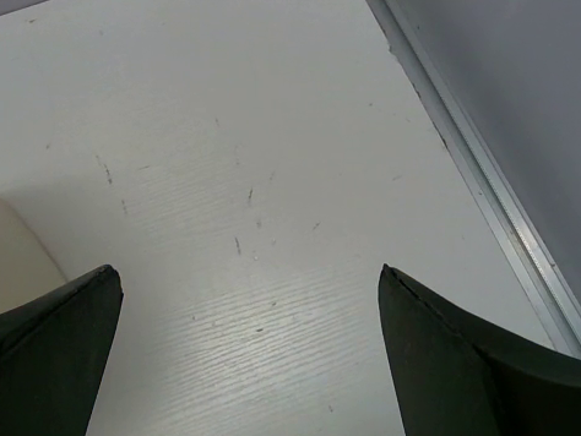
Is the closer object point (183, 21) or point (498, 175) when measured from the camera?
point (498, 175)

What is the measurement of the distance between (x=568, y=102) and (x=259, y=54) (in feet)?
0.84

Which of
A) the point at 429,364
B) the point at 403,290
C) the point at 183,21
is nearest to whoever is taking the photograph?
the point at 429,364

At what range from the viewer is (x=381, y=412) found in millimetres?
326

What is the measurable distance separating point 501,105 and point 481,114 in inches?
1.01

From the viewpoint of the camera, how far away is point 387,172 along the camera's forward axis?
1.293 feet

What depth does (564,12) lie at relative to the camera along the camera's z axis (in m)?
0.31

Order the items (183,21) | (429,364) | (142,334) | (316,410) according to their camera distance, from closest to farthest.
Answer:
(429,364) → (316,410) → (142,334) → (183,21)

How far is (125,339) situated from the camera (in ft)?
1.16

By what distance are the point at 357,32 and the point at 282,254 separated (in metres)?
0.23

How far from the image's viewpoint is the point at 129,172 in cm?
40.7

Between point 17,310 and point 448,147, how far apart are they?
0.36m

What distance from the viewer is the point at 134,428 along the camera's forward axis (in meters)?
0.33

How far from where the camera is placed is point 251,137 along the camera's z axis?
0.41m

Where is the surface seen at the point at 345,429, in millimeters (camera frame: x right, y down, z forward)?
(37, 143, 323)

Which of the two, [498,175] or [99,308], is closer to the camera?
[99,308]

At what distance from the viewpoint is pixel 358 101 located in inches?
16.58

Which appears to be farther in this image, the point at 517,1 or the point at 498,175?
the point at 498,175

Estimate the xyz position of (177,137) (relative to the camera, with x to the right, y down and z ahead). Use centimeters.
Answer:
(-9.9, -7.0, 41.7)

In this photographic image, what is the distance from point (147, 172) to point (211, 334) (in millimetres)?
151

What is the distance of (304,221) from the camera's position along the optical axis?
0.38 metres

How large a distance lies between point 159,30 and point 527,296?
401 mm

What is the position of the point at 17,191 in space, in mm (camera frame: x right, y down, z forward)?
(-238, -23, 406)
